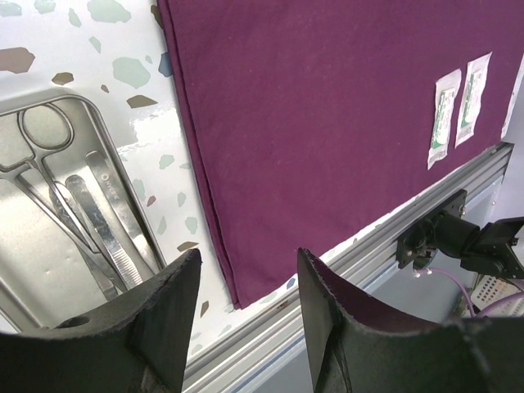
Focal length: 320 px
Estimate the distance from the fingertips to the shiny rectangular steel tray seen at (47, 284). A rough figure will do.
0.15 metres

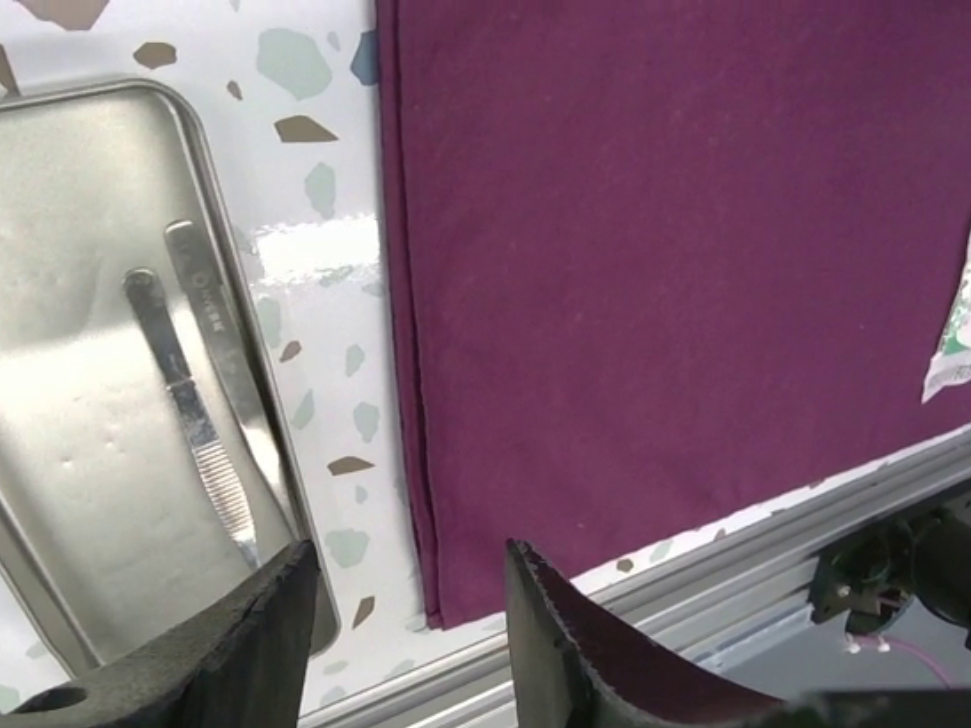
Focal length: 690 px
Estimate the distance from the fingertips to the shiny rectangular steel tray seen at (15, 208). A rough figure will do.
0.14 metres

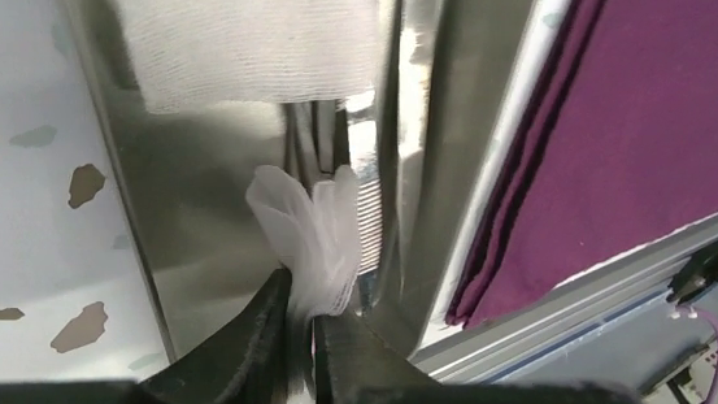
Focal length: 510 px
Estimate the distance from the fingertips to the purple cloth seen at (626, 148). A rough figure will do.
0.17 metres

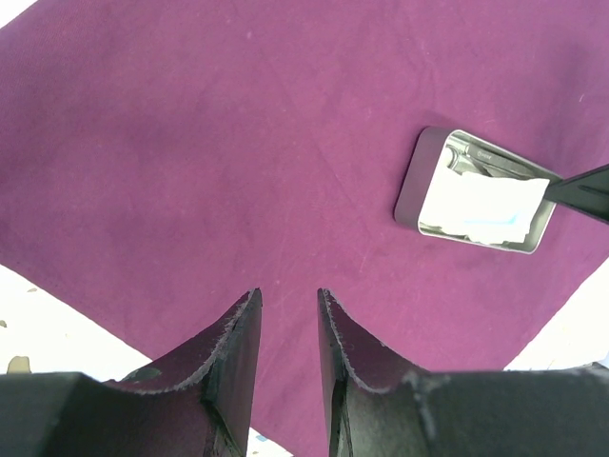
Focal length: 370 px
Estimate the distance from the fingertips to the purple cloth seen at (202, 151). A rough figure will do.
0.13 metres

